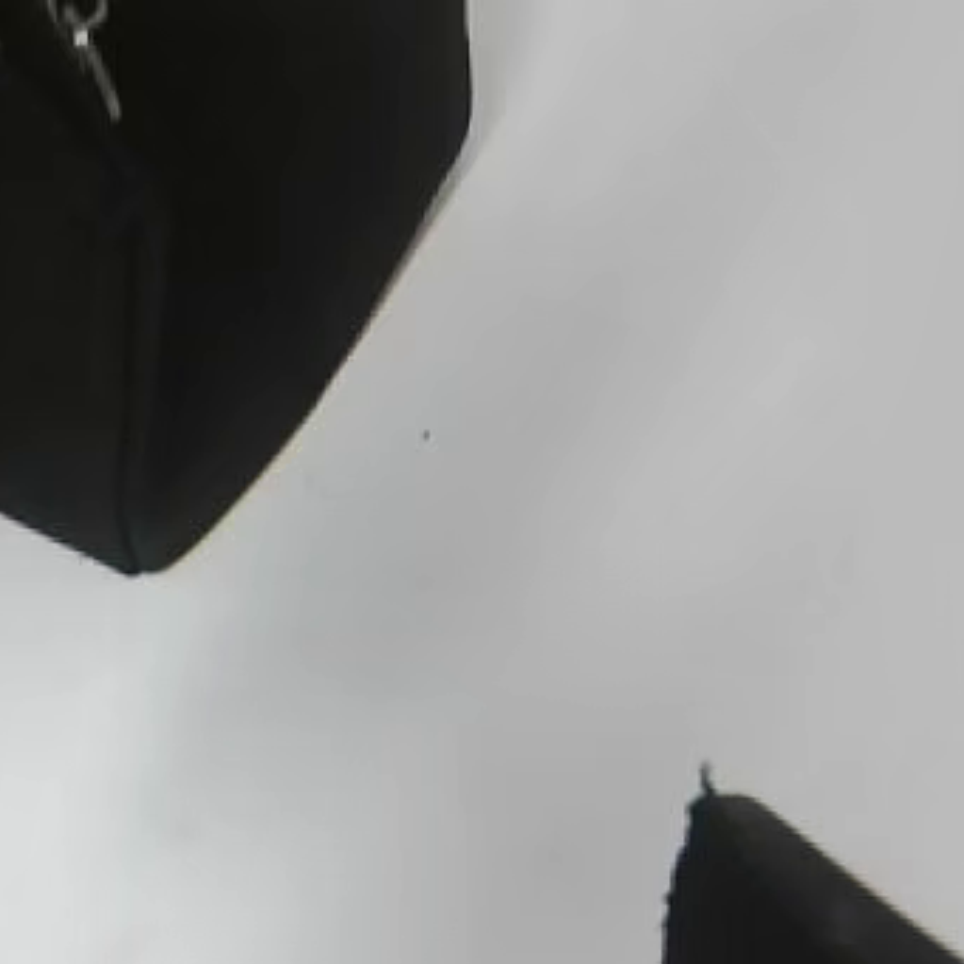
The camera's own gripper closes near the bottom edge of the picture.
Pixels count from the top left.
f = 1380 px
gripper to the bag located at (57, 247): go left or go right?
left

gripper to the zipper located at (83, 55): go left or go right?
left

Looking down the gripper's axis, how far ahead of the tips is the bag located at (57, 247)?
about 148 mm

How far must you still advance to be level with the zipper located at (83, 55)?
about 134 mm

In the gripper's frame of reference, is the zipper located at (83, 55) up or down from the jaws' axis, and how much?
up 65 mm

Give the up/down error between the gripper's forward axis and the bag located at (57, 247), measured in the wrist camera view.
up 34 mm

